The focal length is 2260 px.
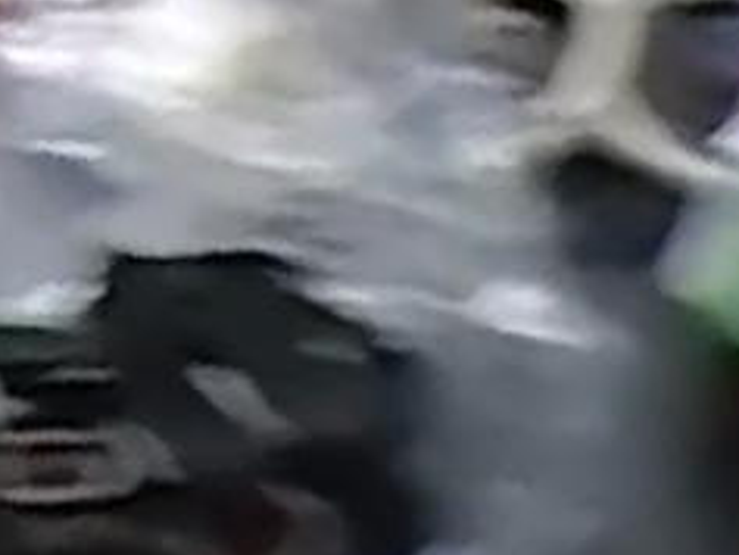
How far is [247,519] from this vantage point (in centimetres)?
50.3

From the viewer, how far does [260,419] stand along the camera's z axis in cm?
51.4

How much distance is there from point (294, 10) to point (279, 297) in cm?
13.7

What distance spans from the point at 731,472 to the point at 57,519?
0.220 metres

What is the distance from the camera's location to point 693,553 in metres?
0.650

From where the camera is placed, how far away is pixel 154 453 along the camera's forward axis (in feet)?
1.684

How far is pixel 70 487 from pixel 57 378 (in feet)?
0.113

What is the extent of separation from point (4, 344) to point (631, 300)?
190 millimetres

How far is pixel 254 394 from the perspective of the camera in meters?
0.522

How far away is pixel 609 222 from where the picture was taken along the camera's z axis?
2.061ft

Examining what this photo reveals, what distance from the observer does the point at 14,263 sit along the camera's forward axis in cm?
53.8

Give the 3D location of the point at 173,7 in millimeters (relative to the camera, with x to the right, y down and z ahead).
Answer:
(-57, -78, 663)

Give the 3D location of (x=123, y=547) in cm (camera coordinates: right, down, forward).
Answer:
(-5.2, 5.7, 49.1)

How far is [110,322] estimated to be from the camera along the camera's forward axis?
552mm

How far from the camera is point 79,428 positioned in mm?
527

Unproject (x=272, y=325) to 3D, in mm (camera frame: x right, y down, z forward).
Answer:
(-23, 11, 544)
